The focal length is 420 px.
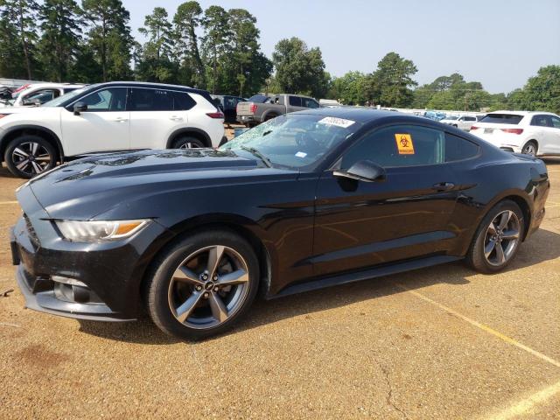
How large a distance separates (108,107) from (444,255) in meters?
6.06

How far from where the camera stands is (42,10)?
54312mm

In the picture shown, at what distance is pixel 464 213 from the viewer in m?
3.65

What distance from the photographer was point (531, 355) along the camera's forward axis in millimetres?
2707

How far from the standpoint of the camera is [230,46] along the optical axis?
218 ft

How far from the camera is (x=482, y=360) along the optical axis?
8.59 feet

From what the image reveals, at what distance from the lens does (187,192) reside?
2441 millimetres

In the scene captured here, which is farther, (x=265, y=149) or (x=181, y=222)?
(x=265, y=149)

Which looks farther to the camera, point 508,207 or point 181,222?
point 508,207

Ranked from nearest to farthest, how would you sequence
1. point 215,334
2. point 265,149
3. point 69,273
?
point 69,273 → point 215,334 → point 265,149

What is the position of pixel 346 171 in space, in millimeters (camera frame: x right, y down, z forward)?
(472, -275, 2930)

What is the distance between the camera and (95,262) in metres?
2.22

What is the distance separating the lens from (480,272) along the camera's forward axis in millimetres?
4023

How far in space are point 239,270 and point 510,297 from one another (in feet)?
8.05

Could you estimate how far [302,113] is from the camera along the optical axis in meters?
3.90

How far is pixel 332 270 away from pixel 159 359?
131cm

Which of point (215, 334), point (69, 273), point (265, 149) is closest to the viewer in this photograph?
point (69, 273)

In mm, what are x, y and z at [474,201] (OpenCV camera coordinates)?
(1726, -74, 3680)

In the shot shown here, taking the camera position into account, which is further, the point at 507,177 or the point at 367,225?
the point at 507,177

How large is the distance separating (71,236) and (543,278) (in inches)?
162

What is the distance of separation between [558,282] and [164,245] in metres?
3.70

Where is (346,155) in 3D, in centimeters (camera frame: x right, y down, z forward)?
(49, -40, 306)

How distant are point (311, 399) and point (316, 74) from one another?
7405 centimetres
